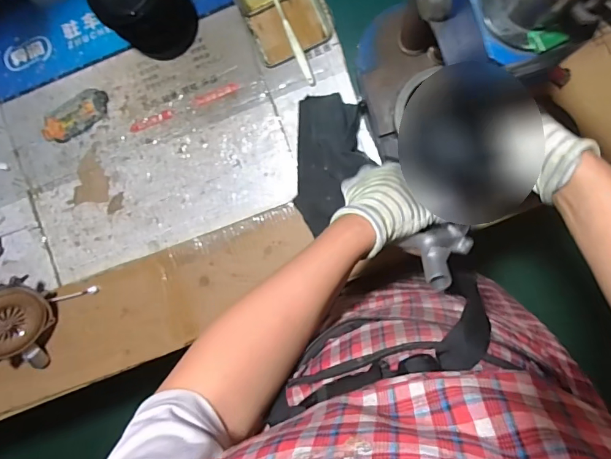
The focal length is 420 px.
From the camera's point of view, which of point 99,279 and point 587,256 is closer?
point 587,256

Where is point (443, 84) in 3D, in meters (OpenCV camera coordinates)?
(0.179, -0.189, 0.530)

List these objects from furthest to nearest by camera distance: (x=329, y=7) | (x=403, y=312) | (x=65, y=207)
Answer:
(x=65, y=207) > (x=329, y=7) > (x=403, y=312)

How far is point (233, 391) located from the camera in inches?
13.07

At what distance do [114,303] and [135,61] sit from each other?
382 mm

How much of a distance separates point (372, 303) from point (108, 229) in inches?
17.65

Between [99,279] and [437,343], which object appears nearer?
[437,343]

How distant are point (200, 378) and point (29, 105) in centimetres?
61.0

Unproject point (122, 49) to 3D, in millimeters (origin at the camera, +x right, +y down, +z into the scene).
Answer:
(-293, -290, 679)

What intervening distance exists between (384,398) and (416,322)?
0.12 m

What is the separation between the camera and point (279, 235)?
2.155 ft

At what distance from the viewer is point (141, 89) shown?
2.220 feet

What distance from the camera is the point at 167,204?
68.0cm

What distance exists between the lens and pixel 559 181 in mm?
330

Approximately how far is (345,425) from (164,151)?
55.9 centimetres

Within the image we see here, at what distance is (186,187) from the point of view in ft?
2.21

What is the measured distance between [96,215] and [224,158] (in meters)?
0.23

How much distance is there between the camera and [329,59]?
63.7 cm

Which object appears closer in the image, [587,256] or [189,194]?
[587,256]

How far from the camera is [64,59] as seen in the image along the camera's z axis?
691 mm

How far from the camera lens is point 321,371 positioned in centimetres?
36.3

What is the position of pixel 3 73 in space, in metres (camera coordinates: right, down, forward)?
(-0.492, -0.256, 0.705)

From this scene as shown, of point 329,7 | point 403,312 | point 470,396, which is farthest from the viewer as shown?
point 329,7
